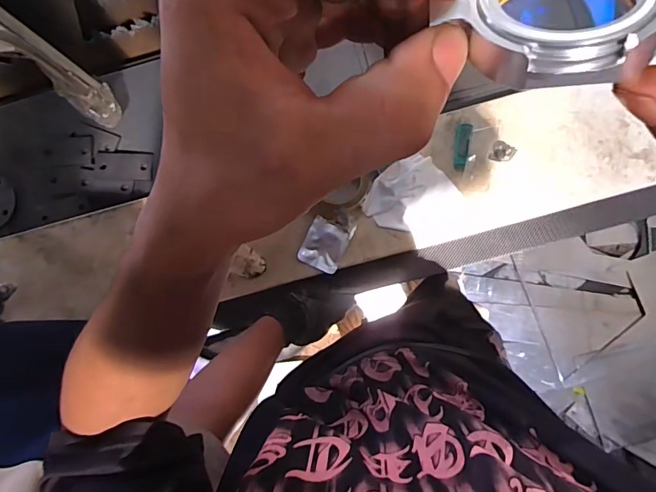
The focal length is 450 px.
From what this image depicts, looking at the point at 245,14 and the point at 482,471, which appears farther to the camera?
the point at 482,471

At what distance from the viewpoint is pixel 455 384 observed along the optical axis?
425 millimetres

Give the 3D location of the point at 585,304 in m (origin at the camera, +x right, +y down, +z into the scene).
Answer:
(0.886, 0.202, 1.541)

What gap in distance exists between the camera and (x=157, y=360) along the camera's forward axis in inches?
9.70

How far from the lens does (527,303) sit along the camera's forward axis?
1558 mm

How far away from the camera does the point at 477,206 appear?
2.457 ft

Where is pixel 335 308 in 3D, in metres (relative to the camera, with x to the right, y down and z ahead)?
(0.013, 0.111, 0.789)

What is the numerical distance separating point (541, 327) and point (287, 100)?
65.08 inches

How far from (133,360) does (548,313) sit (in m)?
1.58

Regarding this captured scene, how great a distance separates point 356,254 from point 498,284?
0.99 metres

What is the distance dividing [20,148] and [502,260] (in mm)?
1412

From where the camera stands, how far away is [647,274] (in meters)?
1.68

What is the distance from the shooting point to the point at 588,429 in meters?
1.51

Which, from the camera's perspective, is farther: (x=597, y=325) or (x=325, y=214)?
(x=597, y=325)

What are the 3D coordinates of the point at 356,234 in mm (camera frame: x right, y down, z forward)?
(49, -20, 760)

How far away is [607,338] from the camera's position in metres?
1.51

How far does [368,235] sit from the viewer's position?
75.7cm

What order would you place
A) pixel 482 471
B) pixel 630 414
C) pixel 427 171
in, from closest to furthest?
pixel 482 471 < pixel 427 171 < pixel 630 414

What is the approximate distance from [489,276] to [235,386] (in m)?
1.22

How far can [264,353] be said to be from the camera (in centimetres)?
64.8

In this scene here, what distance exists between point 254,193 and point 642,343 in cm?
201.1

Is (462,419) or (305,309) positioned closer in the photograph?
(462,419)

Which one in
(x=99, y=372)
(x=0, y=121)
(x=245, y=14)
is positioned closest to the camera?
(x=245, y=14)
